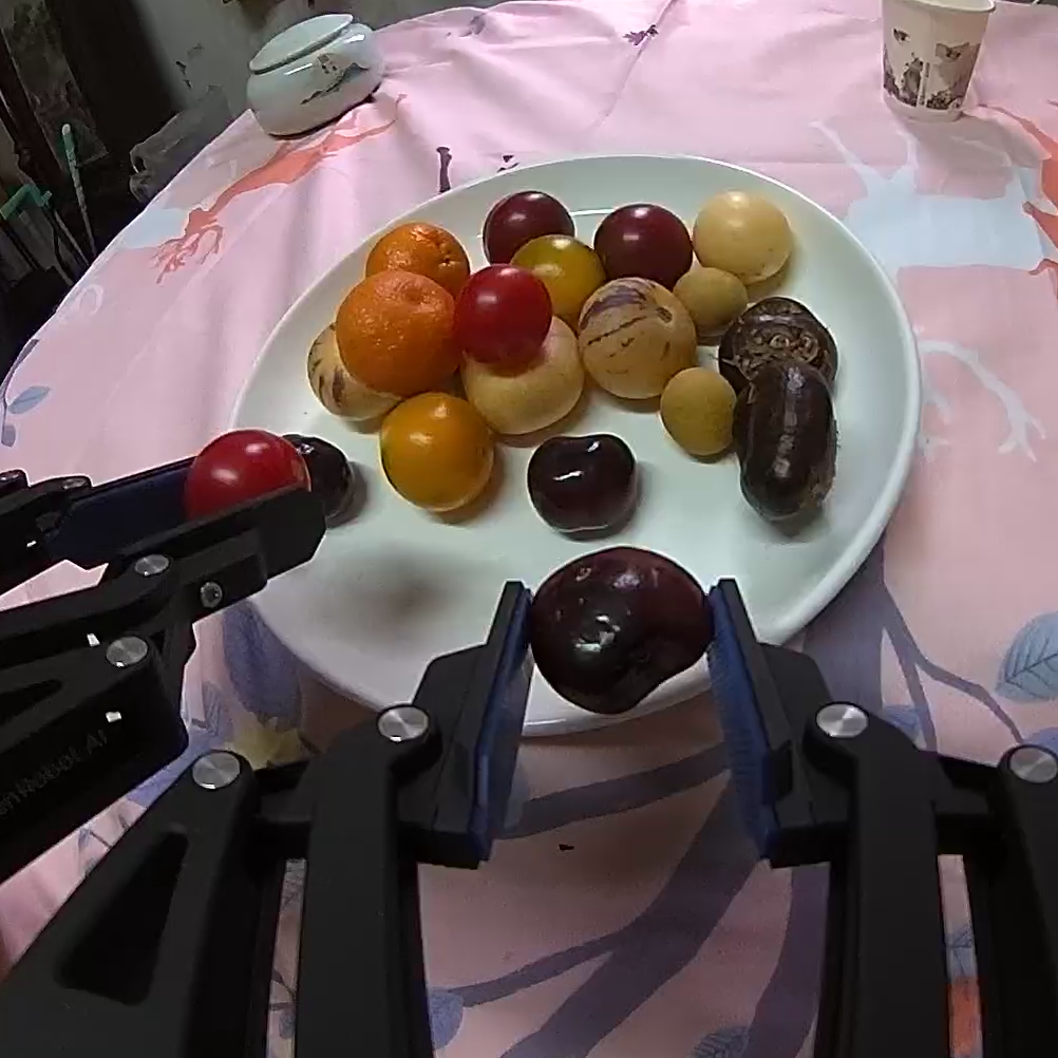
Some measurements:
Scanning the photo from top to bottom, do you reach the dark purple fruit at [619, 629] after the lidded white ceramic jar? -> yes
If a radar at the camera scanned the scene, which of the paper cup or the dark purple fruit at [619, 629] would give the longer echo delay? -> the paper cup
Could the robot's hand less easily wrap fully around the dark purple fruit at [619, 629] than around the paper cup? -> no
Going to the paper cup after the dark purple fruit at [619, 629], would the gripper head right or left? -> right
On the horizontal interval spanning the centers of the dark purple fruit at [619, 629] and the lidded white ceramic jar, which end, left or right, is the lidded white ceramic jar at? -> left
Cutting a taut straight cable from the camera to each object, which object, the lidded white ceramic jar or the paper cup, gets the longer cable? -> the lidded white ceramic jar
